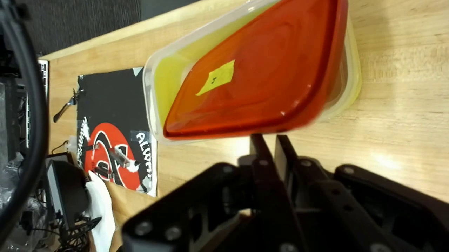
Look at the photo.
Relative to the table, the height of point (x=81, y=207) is 3 cm.
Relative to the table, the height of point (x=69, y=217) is 6 cm.
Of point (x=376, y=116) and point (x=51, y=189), point (x=51, y=189) is higher.
